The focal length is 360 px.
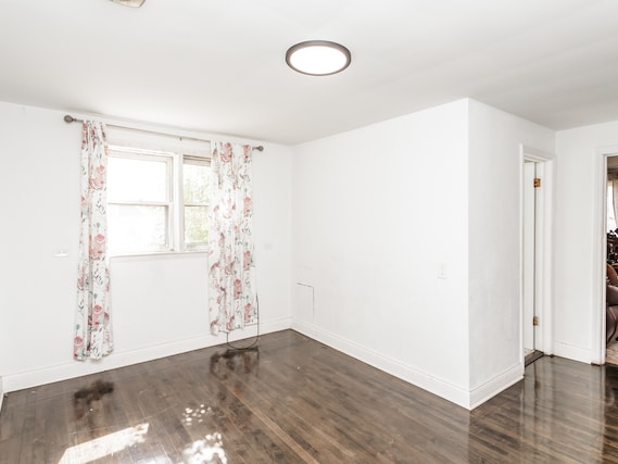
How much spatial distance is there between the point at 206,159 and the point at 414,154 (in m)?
2.30

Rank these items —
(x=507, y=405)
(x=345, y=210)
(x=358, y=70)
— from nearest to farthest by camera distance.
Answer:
(x=358, y=70), (x=507, y=405), (x=345, y=210)

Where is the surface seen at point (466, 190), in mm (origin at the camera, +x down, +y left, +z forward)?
(-322, -1226, 2838)

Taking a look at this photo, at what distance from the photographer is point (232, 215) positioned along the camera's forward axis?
4.19 metres

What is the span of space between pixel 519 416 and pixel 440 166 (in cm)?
198

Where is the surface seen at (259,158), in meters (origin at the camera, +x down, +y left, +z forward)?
(-0.92, 0.62, 4.50)

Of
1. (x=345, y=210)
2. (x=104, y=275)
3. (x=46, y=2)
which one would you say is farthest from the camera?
(x=345, y=210)

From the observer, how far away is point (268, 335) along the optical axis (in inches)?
180

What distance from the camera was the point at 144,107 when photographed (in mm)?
3071

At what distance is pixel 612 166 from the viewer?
650cm

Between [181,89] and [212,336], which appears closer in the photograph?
[181,89]

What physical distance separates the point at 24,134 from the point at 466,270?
384cm

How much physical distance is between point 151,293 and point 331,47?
3.02 m

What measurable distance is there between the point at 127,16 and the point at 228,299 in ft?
10.1

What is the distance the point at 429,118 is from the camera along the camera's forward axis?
3087 mm

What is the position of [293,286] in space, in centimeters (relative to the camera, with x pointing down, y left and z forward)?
(72, 20, 482)

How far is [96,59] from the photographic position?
214cm

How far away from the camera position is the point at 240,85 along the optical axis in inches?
101

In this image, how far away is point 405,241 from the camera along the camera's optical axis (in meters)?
3.34

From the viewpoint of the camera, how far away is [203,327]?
4.12 meters

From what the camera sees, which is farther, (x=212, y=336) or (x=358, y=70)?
(x=212, y=336)

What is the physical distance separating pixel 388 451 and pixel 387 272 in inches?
63.4

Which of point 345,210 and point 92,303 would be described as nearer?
point 92,303
